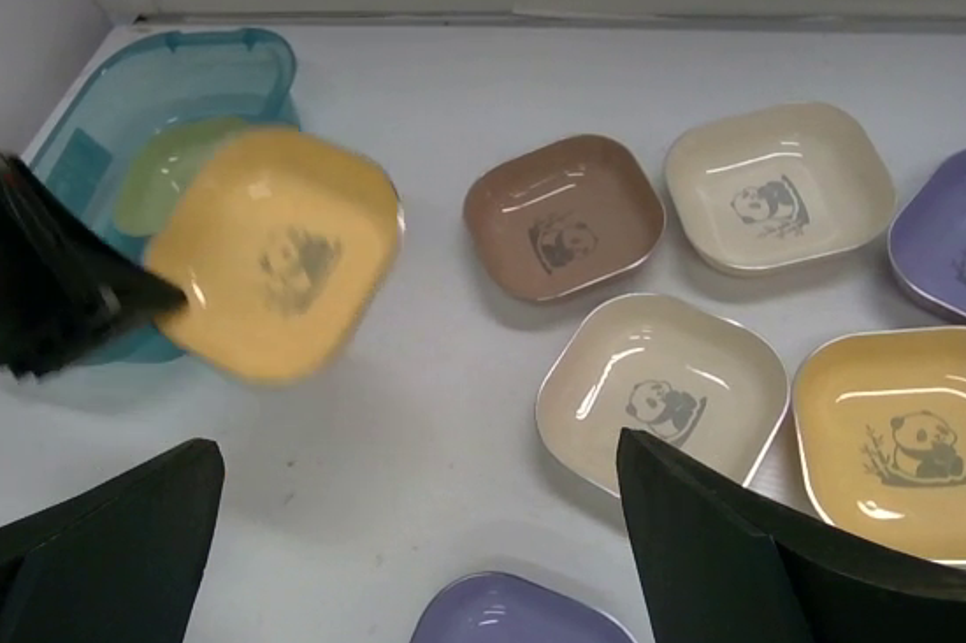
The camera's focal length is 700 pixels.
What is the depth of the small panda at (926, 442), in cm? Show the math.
True size: about 4.2 cm
Edge pixels: (925, 411), (928, 478)
Size in pixels = sqrt((928 - 925)^2 + (478 - 411)^2) = 67 px
Distance = focal length * true size / size in pixels = 700 * 4.2 / 67 = 43.9 cm
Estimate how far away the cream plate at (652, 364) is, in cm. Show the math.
True size: about 14.6 cm
Edge pixels: (564, 353), (763, 453)
Size in pixels = sqrt((763 - 564)^2 + (453 - 353)^2) = 223 px
Distance = focal length * true size / size in pixels = 700 * 14.6 / 223 = 45.8 cm
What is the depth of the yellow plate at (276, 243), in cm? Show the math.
True size: about 14.7 cm
Edge pixels: (209, 360), (333, 145)
Size in pixels = sqrt((333 - 209)^2 + (360 - 145)^2) = 248 px
Distance = focal length * true size / size in pixels = 700 * 14.7 / 248 = 41.5 cm
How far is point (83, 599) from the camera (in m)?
0.092
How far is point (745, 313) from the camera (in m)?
0.495
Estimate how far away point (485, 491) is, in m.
0.486
